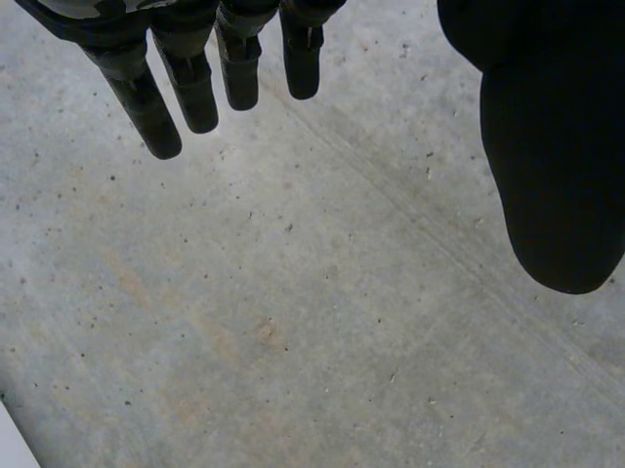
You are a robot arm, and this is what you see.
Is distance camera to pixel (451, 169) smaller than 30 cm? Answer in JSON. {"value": false}
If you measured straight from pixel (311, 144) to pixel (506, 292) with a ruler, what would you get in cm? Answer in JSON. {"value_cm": 32.8}
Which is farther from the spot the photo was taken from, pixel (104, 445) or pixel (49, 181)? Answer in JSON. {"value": "pixel (49, 181)"}
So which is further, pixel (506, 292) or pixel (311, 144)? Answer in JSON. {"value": "pixel (311, 144)"}
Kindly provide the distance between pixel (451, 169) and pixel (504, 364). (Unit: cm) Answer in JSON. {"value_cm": 25.8}
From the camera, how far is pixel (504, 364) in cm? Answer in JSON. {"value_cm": 45.6}
